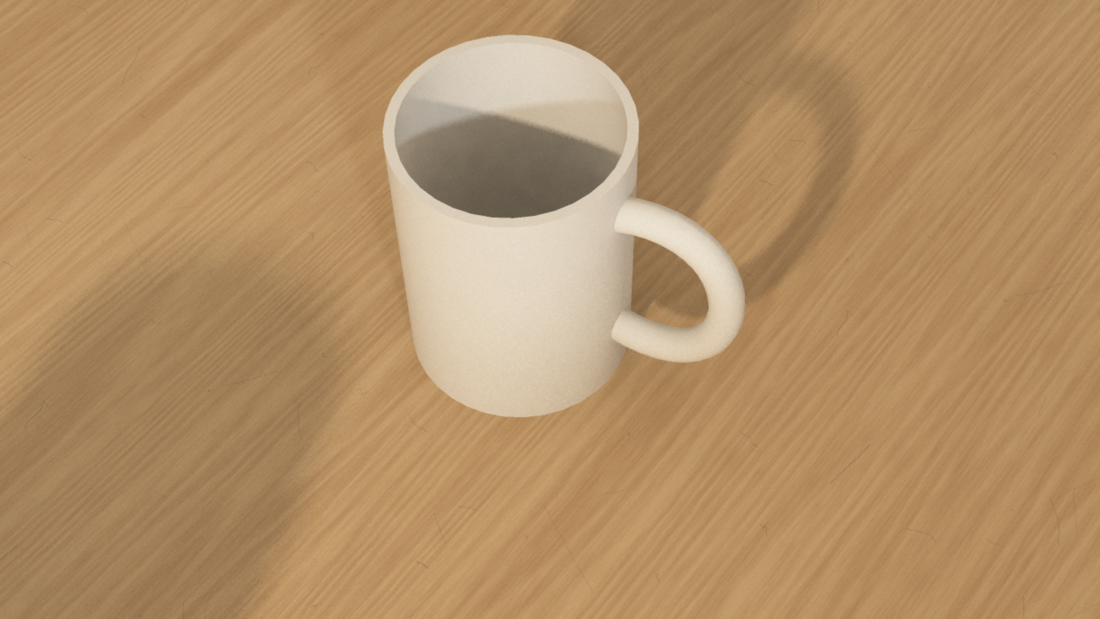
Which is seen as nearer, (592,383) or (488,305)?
(488,305)

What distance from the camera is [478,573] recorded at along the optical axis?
1.467ft

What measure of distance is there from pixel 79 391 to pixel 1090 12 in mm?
369

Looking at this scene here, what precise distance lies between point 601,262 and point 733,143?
0.409ft

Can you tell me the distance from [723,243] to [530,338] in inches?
3.82

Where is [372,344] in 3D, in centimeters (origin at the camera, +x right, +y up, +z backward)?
(-5.4, -1.1, -49.2)

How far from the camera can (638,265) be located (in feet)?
1.67

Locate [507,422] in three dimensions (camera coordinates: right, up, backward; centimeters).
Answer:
(-1.3, -3.3, -47.5)

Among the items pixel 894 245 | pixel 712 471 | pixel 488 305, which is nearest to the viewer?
pixel 488 305

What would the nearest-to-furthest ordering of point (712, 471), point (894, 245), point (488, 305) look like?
point (488, 305) < point (712, 471) < point (894, 245)

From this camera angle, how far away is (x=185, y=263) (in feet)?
1.68

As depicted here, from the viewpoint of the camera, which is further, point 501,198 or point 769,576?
point 501,198

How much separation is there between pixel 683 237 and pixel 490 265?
0.166 ft

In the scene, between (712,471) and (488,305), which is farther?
(712,471)

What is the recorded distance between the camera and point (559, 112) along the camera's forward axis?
45.8cm

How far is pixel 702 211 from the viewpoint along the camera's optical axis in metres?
0.52

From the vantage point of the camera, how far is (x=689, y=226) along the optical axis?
41.6cm

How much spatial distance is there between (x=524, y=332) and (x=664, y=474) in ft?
0.20

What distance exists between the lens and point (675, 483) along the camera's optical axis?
462 millimetres

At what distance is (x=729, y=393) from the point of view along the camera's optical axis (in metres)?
0.48

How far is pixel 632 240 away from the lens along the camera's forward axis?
0.45m

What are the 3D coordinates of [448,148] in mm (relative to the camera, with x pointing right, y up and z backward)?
(-29, 46, -464)

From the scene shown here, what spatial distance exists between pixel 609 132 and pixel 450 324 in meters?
0.07
